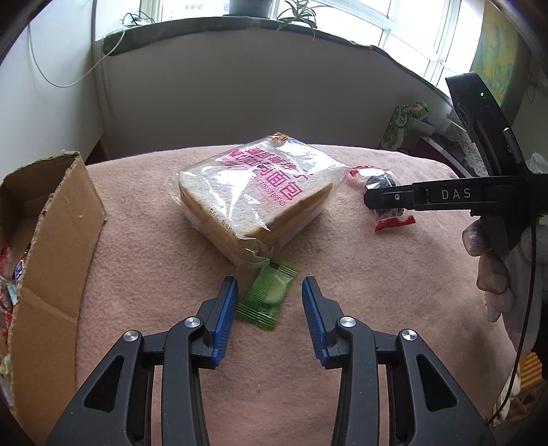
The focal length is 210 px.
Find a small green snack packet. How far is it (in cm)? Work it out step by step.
Location: (259, 308)
Edge pixels: (251, 286), (283, 299)
Size in pixels = √((283 − 251)² + (299 − 286)²) = 35 px
Real size ≈ 2.1 cm
Distance = focal length × real size ÷ size in pixels = 210 × 2.1 ÷ 35 = 12.6 cm
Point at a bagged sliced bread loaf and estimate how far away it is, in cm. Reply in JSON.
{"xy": [250, 197], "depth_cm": 12.7}
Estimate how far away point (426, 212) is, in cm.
21.5
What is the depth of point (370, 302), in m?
0.13
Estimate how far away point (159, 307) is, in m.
0.11
